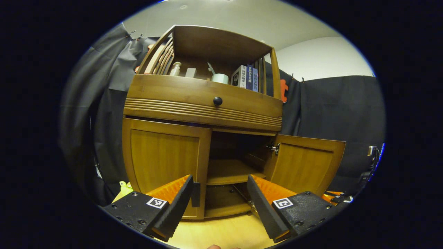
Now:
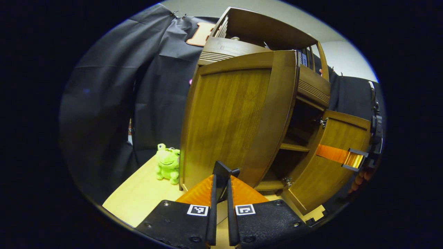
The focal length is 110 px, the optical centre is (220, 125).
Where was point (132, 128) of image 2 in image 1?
[97, 165]
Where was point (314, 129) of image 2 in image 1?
[268, 156]
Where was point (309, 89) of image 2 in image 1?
[251, 117]
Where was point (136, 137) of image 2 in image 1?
[103, 173]
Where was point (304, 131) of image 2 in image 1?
[257, 157]
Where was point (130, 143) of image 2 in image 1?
[100, 177]
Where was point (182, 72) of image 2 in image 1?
hidden
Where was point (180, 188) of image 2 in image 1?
hidden
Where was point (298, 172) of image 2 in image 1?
hidden
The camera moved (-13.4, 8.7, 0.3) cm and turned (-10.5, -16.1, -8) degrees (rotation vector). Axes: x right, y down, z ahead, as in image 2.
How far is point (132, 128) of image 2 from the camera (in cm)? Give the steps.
Same point in image 1: (97, 165)
Lens distortion: too large to triangulate
Estimated depth ≈ 54.8 cm
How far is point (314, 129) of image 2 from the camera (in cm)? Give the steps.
Same point in image 1: (268, 156)
Lens distortion: too large to triangulate
Estimated depth ≈ 37.7 cm
